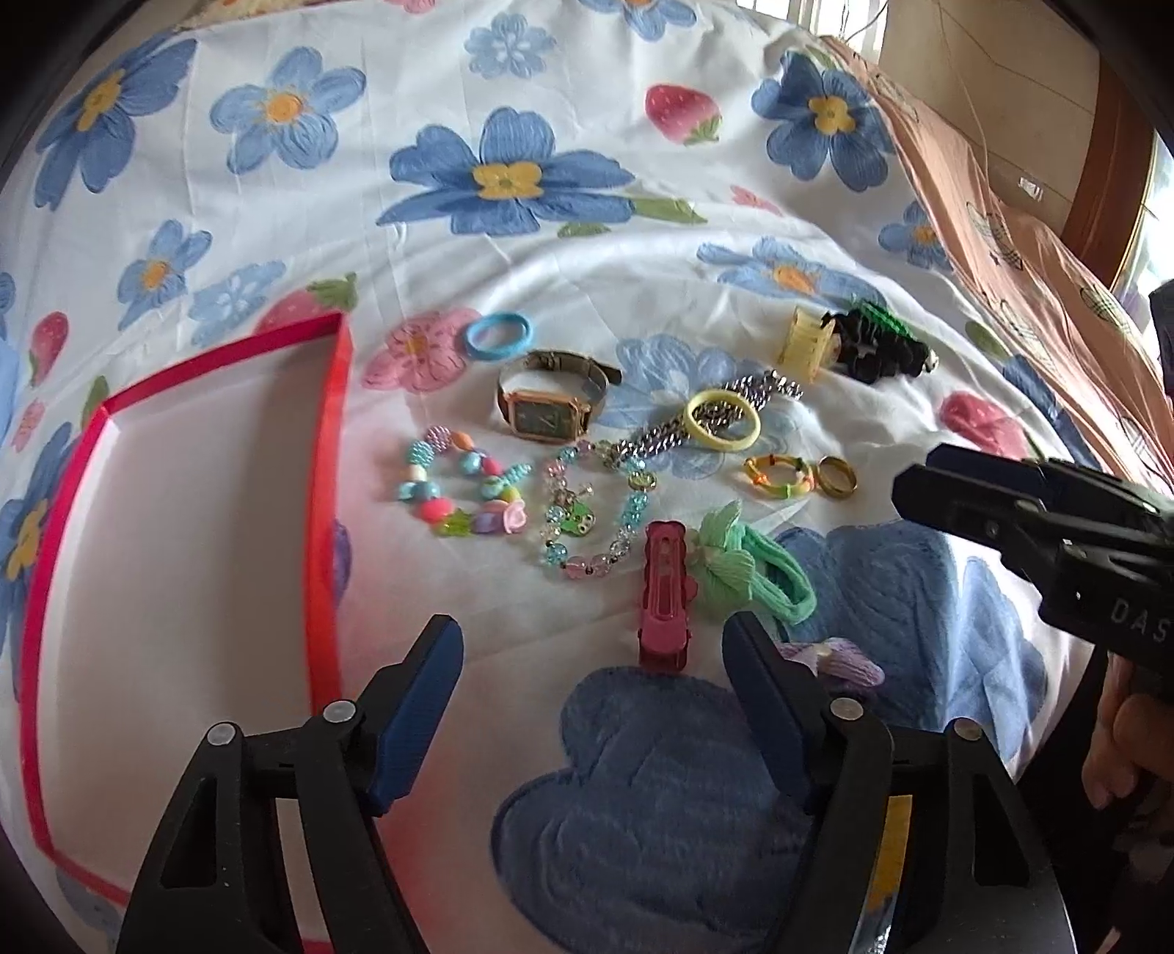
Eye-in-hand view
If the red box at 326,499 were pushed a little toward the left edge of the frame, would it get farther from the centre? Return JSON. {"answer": "yes"}
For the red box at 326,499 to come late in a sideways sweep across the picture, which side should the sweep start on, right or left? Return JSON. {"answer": "right"}
